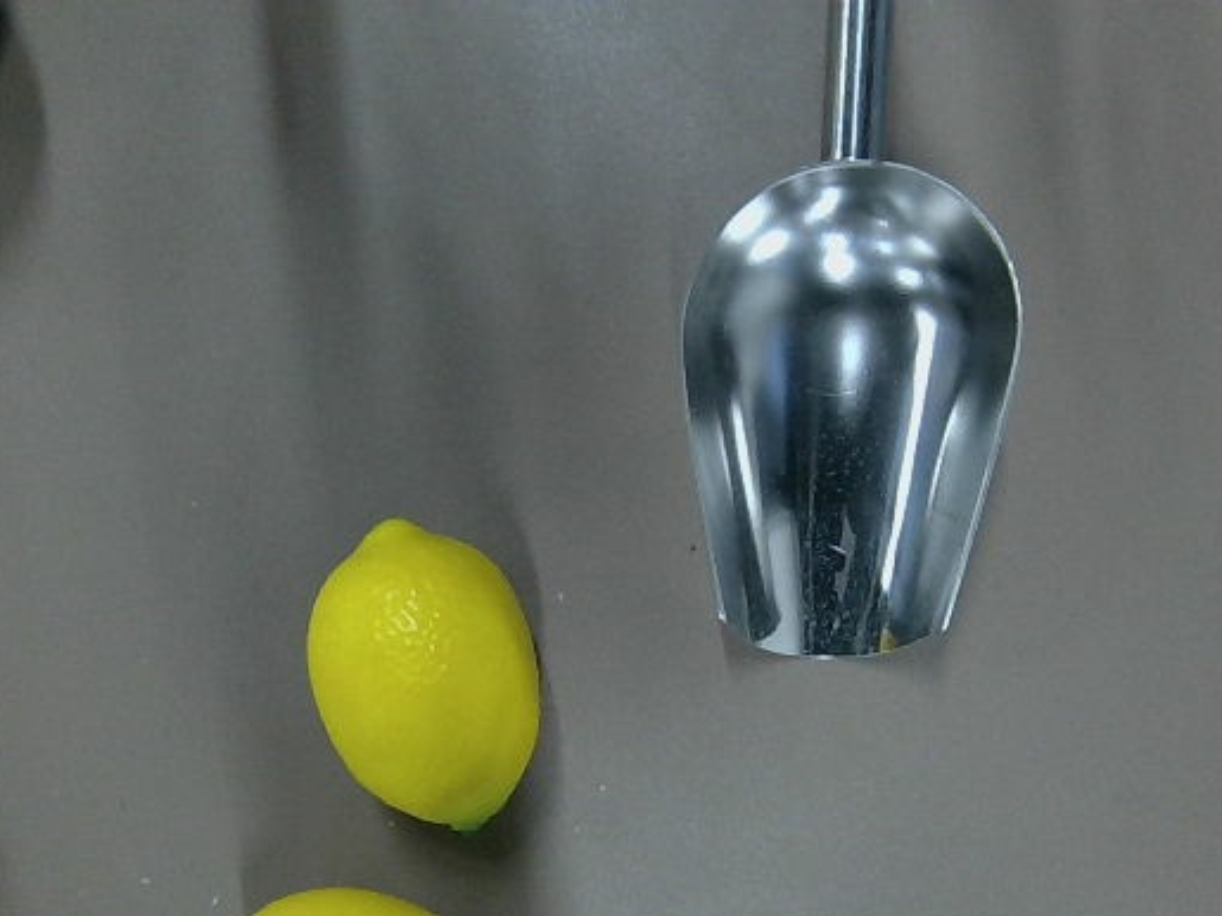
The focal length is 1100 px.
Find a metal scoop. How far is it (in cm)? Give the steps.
Position in the image: (853, 442)
Opposite edges: (682, 329), (1021, 329)
Apparent size = 1021 - 682 = 339 px
True size ≈ 9.8 cm
Distance from the camera = focal length · true size / apparent size = 1100 · 9.8 / 339 = 31.8 cm
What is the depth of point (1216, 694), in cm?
34.9
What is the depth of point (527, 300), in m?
0.358
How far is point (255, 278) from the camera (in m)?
0.362
